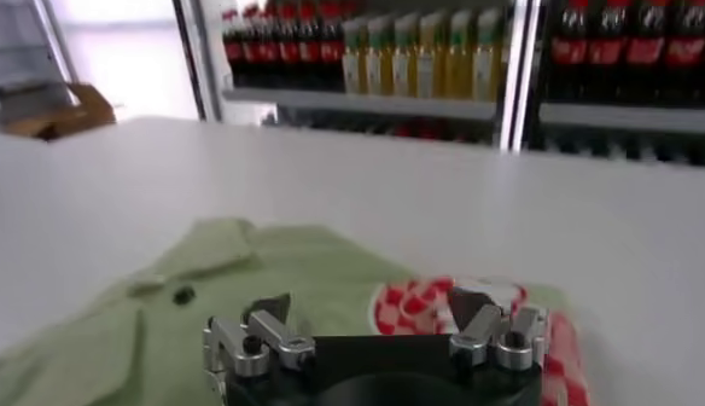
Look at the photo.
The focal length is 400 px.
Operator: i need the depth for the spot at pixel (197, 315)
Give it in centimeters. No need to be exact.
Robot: approximately 28 centimeters
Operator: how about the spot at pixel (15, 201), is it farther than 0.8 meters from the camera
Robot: no
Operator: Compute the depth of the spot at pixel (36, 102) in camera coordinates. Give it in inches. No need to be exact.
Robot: approximately 106 inches
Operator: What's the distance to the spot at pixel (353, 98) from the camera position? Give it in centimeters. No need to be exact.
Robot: approximately 115 centimeters
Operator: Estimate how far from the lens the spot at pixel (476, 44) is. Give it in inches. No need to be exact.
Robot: approximately 40 inches
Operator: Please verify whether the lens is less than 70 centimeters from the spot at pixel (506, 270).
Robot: yes
